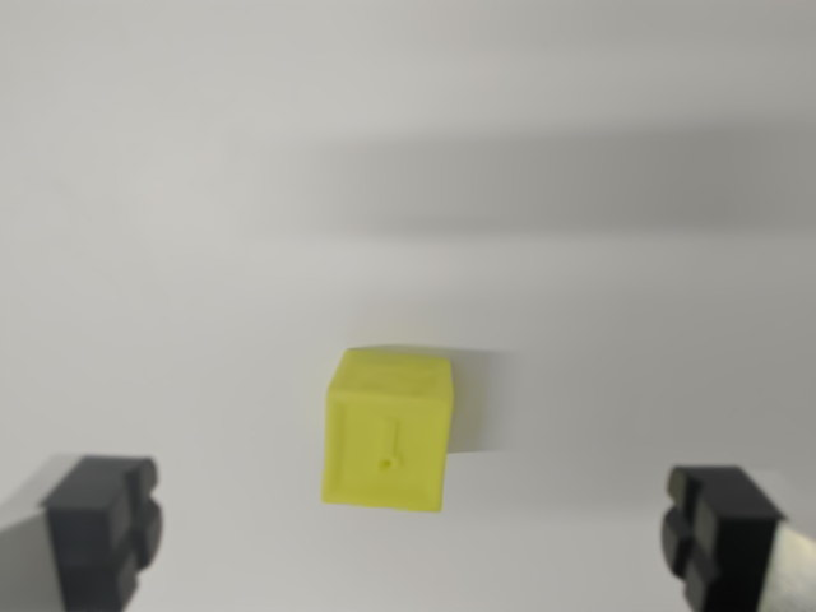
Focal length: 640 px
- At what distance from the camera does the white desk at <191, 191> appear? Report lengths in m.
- 0.304 meters
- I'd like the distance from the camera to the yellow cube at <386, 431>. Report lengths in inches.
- 11.0 inches
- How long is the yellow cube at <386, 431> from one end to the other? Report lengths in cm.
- 7.6 centimeters
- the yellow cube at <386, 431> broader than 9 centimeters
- no
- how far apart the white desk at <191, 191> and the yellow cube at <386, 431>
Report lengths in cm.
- 14.4 centimeters
